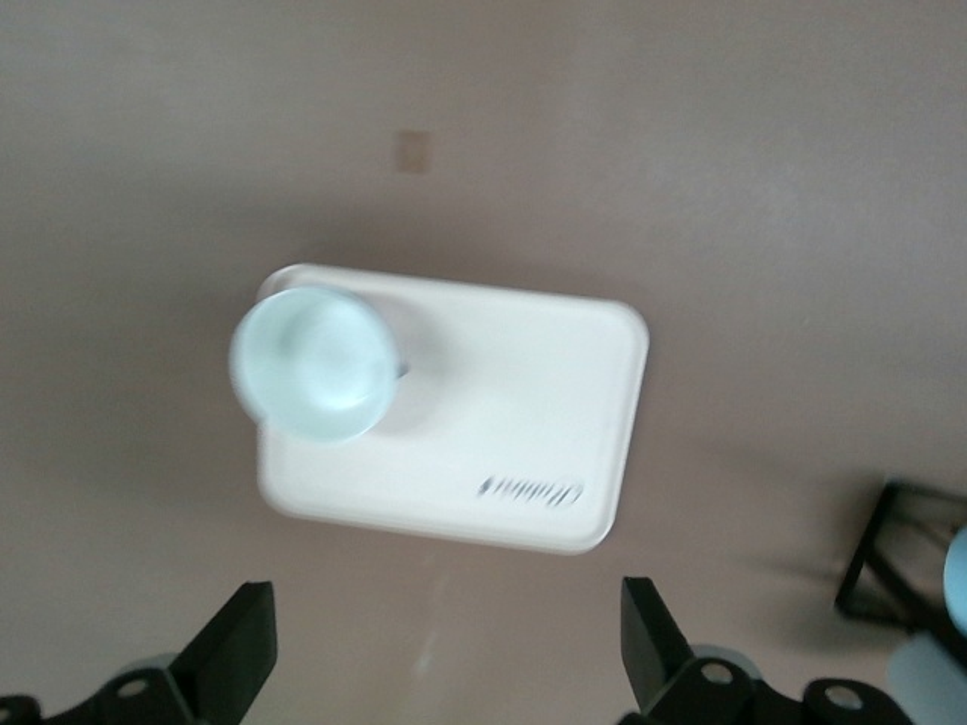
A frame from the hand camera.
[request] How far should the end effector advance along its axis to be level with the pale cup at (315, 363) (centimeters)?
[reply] About 30.9 centimeters.
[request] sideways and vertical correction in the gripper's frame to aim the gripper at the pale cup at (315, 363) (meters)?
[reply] Move the gripper 0.129 meters left and 0.040 meters up.
